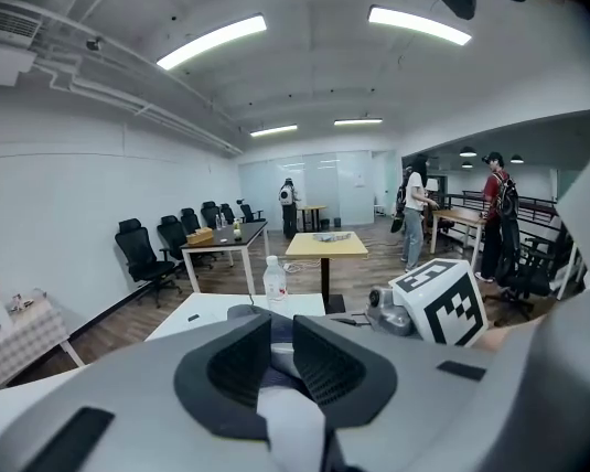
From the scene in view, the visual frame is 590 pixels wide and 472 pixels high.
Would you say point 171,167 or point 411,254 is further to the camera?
point 171,167

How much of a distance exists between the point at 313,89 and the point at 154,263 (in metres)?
4.929

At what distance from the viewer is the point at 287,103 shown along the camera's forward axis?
3703 mm

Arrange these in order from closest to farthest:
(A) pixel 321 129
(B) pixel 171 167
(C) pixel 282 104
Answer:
(B) pixel 171 167 < (C) pixel 282 104 < (A) pixel 321 129

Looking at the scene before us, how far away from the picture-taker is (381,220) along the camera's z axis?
559.1cm

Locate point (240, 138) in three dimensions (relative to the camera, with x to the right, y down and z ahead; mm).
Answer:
(-1717, -3199, 4818)

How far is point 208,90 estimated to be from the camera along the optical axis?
8.733 ft

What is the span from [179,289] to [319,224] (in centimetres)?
387.2

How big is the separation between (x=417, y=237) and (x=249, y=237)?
7.751 feet

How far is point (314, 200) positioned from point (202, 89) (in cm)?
419.0

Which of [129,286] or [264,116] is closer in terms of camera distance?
[129,286]

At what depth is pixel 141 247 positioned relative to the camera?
6.016 ft

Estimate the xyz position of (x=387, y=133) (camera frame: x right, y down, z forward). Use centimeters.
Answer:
(297.9, -322.0, 451.4)

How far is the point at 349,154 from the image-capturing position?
4.813 metres

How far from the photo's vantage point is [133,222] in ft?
5.788

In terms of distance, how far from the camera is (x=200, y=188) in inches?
140.39

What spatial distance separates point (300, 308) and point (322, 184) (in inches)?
194.93

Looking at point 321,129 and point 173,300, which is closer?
point 173,300

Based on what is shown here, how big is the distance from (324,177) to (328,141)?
3.631 feet

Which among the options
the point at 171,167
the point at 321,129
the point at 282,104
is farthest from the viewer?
the point at 321,129

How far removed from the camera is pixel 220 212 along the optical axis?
410.2cm

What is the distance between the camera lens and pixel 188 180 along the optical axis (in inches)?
123.83

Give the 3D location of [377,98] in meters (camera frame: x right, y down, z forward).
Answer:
(2.262, -3.640, 3.505)
